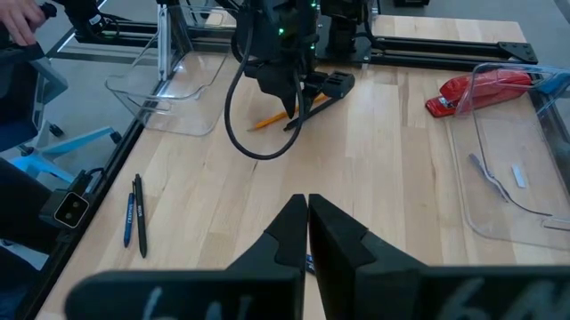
In normalised coordinates running from -1 at the right edge to +1 at the left edge, is the black pen @ <137, 177>'s horizontal coordinate negative or positive?
[A] negative
[B] positive
=> [B] positive
Which way would a fan aimed from the black pen @ <137, 177> at the orange pencil @ <270, 120> push the air, right or left as seen by the camera?
[A] left
[B] right
=> [B] right
If a scanner read this picture from top to bottom, which of the orange pencil @ <270, 120> or the black pen @ <137, 177> would get scanned first?
[A] the black pen
[B] the orange pencil
=> [B] the orange pencil
If the picture were flipped upside down, would the black pen @ <137, 177> be above the orange pencil @ <270, 120>?
[A] yes
[B] no
=> [A] yes
